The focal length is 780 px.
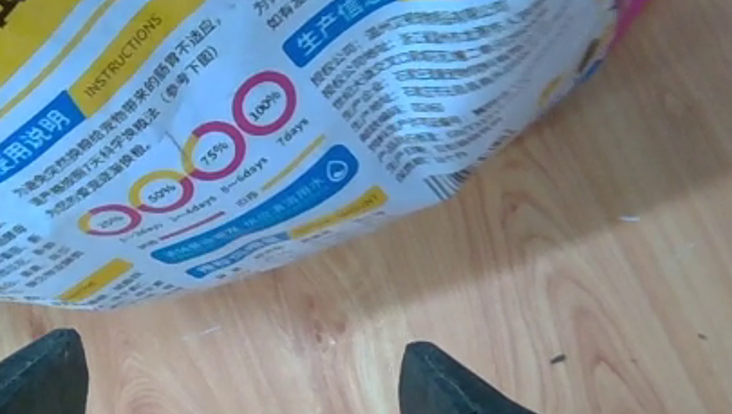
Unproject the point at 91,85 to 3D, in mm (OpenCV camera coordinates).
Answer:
(-66, -29, 182)

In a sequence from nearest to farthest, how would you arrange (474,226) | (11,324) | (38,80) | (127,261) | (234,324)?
(38,80) < (127,261) < (474,226) < (234,324) < (11,324)

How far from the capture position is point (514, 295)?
0.329 meters

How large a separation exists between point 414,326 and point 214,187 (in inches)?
5.98

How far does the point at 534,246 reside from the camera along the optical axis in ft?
1.083

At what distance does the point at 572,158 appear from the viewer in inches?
13.05

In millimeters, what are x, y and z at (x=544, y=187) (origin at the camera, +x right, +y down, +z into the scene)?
(73, -8, 333)

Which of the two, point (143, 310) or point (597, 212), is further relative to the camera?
point (143, 310)

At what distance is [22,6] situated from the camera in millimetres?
163

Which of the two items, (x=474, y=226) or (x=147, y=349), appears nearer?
(x=474, y=226)

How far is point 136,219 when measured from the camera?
0.710 ft

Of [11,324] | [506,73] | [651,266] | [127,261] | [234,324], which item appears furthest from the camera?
[11,324]

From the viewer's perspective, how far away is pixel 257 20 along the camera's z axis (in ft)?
0.631

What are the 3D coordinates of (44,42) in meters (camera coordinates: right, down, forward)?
(-0.073, -0.037, 0.170)

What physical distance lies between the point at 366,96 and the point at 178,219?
0.064 meters

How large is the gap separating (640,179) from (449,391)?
0.767 ft

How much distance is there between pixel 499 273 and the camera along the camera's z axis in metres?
0.333

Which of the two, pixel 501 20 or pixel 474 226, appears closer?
pixel 501 20

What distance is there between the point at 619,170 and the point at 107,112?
8.41 inches

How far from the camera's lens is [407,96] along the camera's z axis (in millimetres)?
221

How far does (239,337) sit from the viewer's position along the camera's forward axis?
367mm

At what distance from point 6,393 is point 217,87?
110 millimetres

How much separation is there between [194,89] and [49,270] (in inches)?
3.05
